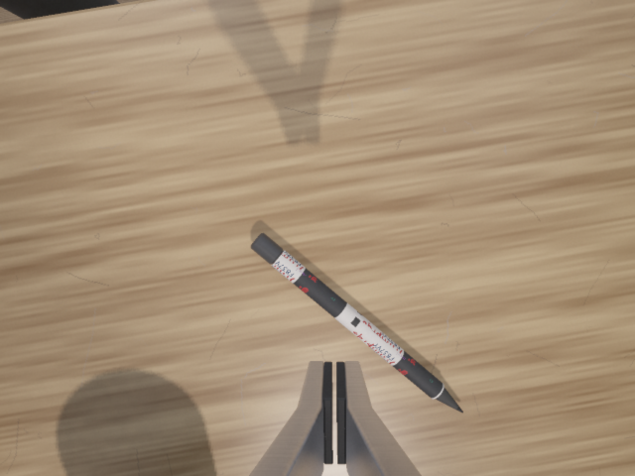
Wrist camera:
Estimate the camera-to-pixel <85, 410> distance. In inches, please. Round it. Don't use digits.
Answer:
Ten inches.
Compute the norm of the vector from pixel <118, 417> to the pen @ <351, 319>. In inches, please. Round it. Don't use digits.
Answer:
Five inches.
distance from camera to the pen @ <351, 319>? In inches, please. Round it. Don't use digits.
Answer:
Nine inches.
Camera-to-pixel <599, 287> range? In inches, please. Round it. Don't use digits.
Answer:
Ten inches.
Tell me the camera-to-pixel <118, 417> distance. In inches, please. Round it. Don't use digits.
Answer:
Ten inches.
